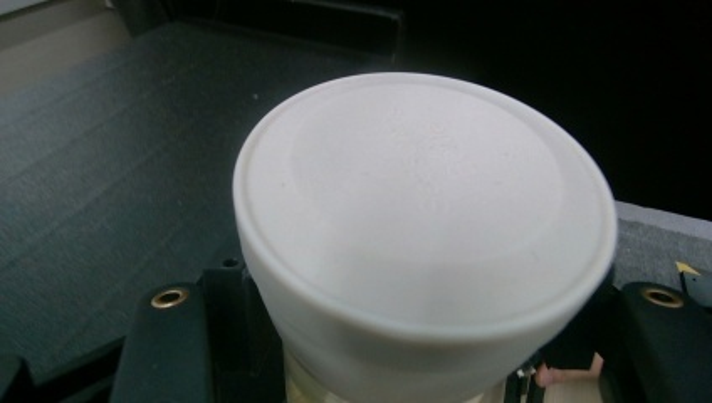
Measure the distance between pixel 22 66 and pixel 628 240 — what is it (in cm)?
226.4

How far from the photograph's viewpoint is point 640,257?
130.6 centimetres

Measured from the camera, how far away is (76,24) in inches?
53.26

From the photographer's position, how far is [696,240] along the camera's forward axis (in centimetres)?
136.2

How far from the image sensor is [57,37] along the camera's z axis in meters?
1.313

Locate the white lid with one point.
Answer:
(425, 215)

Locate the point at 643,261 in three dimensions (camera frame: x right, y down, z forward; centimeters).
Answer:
(104.1, 21.7, 129.5)

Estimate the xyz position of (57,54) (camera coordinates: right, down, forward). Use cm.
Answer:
(-108.7, -53.7, 132.3)

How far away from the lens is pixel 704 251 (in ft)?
4.368

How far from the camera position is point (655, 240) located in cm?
135.9

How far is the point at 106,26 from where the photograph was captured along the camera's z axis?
1.439 meters

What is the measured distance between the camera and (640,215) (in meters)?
1.448
